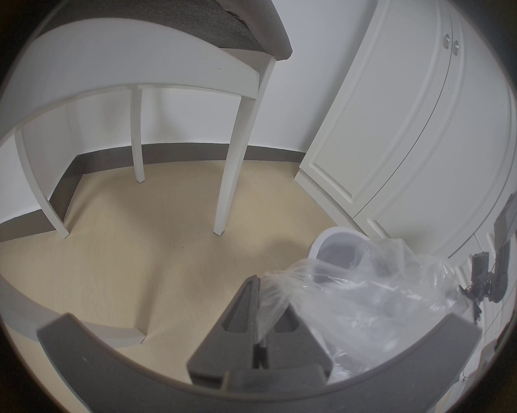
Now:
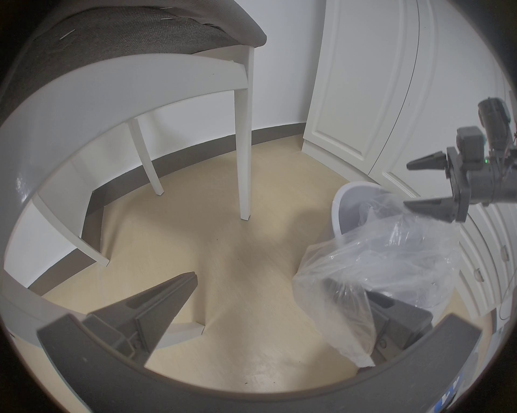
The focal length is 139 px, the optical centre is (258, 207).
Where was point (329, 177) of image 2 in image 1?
[314, 211]
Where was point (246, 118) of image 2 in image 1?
[245, 130]
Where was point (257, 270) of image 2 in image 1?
[215, 292]
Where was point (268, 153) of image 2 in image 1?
[261, 172]
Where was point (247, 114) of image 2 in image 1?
[248, 127]
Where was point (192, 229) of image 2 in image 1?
[160, 229]
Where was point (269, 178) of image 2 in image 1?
[254, 197]
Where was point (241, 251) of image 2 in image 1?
[204, 267]
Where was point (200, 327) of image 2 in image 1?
[140, 336]
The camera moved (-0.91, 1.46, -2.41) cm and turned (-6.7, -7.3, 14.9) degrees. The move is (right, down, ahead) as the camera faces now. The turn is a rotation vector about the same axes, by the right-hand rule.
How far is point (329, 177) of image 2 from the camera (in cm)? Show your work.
Same point in image 1: (314, 211)
Lens distortion: too large to triangulate
Depth by eye: about 63.2 cm
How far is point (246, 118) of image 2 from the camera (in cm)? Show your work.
Same point in image 1: (245, 130)
Lens distortion: too large to triangulate
Depth by eye: about 21.9 cm
